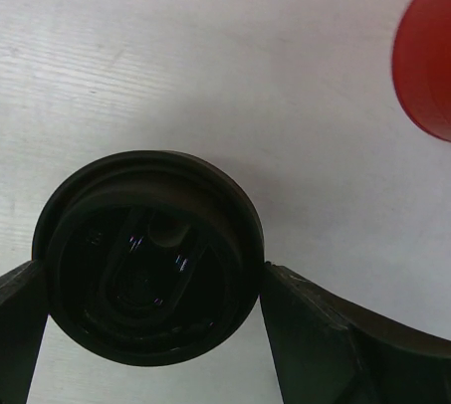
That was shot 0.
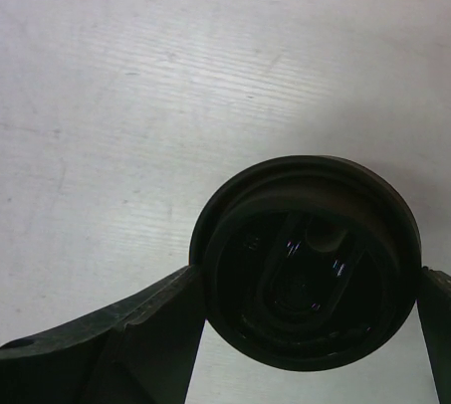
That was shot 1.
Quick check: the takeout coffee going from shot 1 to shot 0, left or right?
left

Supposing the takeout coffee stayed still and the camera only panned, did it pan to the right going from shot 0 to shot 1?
no

